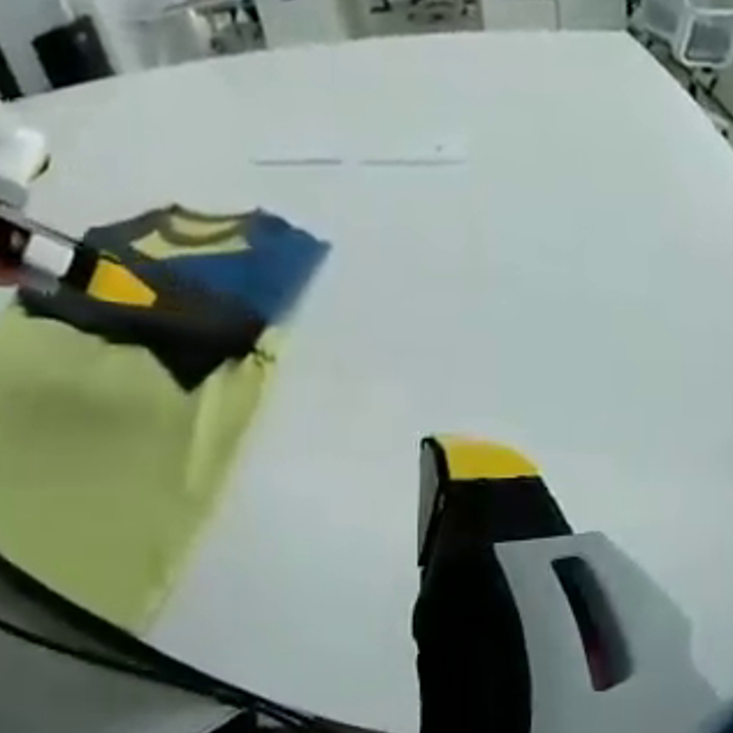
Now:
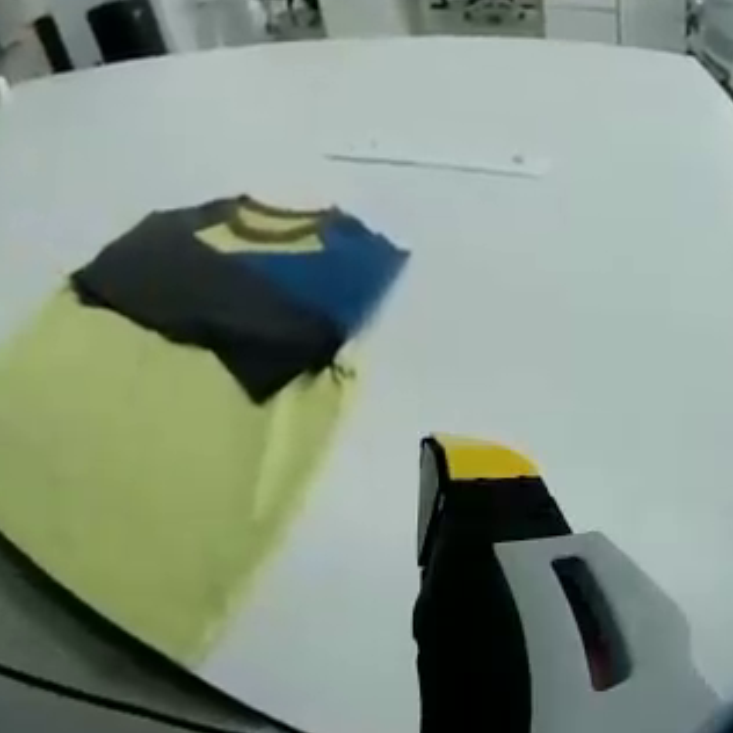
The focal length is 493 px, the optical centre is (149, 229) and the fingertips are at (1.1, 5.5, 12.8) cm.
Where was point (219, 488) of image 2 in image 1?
[152, 469]
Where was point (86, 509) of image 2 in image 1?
[35, 496]
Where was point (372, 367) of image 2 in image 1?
[291, 351]
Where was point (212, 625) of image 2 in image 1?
[154, 595]
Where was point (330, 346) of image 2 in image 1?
[252, 334]
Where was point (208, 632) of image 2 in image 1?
[151, 601]
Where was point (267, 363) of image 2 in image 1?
[195, 354]
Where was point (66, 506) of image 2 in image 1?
[17, 495]
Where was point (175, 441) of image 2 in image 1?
[113, 431]
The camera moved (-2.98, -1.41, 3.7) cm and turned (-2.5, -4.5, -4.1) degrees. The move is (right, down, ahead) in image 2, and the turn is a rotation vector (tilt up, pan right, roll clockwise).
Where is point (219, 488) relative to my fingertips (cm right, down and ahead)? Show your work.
Match in image 1: (152, 469)
Lens distortion: too large to triangulate
Depth by eye ≈ 29.9 cm
Right of the camera ≈ 4.7 cm
Down from the camera ≈ 17.6 cm
From the fingertips = (right, down, depth) − fingertips = (4.7, 17.6, 29.9) − (1.1, 5.5, 12.8) = (3.6, 12.1, 17.1) cm
Between the fingers? no
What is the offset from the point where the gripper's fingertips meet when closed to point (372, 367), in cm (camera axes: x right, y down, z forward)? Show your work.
Match in image 1: (291, 351)
Lens distortion: too large to triangulate
Depth by eye ≈ 33.9 cm
Right of the camera ≈ 17.1 cm
Down from the camera ≈ 10.6 cm
From the fingertips = (right, down, depth) − fingertips = (17.1, 10.6, 33.9) − (1.1, 5.5, 12.8) = (16.0, 5.1, 21.1) cm
Between the fingers? no
